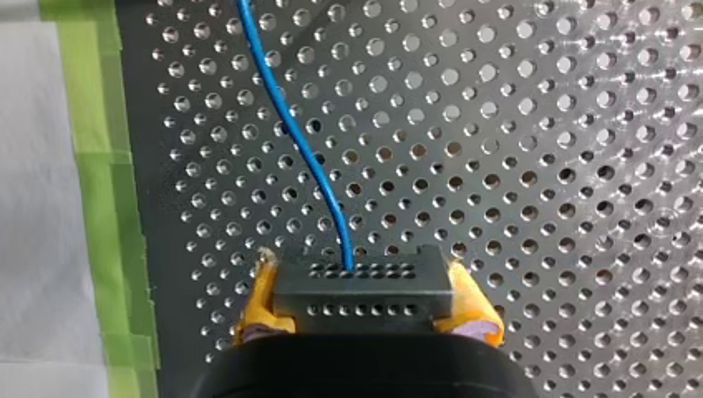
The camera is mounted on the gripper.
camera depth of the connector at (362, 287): 4.8 inches
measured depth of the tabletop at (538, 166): 11.1 inches
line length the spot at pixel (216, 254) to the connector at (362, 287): 8.9 inches
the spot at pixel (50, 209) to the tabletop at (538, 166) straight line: 12.5 inches
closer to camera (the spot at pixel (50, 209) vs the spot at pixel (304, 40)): the spot at pixel (304, 40)
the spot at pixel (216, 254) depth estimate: 12.8 inches
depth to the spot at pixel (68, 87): 12.4 inches
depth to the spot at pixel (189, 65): 11.8 inches
